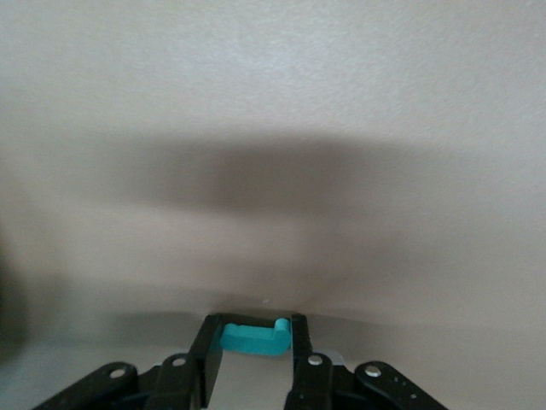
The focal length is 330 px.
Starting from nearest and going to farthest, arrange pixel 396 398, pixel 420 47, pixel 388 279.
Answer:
pixel 396 398, pixel 420 47, pixel 388 279

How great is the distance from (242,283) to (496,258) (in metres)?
0.115

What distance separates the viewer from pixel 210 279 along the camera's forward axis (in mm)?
153

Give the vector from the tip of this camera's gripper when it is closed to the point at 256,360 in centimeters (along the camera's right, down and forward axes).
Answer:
(0.1, 1.3, 0.1)

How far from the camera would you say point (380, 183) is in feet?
0.455

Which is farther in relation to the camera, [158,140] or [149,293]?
[149,293]

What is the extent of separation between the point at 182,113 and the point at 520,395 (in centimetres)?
21.3

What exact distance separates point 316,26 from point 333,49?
10mm

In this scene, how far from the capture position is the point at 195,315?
0.159m

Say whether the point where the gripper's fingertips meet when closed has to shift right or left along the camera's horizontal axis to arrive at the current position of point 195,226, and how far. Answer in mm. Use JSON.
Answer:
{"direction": "left", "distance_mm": 25}

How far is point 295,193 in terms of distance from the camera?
0.141 metres

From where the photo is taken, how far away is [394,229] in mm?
144

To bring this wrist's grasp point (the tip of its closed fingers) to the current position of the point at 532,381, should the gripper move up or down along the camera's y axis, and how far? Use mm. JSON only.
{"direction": "down", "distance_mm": 24}

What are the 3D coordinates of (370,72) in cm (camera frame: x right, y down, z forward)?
(3.7, -5.2, 12.7)

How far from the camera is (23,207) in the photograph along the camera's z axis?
5.72 inches

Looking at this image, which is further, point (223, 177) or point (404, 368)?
point (404, 368)

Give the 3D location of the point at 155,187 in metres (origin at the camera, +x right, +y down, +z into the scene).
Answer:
(-0.051, -0.009, 0.141)

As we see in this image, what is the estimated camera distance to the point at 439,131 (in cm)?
13.2

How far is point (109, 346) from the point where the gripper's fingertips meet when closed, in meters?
0.073

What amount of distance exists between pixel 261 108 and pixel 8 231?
127 mm

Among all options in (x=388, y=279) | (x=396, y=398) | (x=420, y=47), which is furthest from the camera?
(x=388, y=279)

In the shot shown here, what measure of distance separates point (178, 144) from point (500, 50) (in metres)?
0.130

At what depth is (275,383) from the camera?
169mm

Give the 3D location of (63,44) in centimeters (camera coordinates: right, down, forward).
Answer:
(-8.2, -6.3, 12.6)

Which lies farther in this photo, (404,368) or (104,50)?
(404,368)

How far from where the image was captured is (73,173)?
0.461 feet

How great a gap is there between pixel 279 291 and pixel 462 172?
0.311 ft
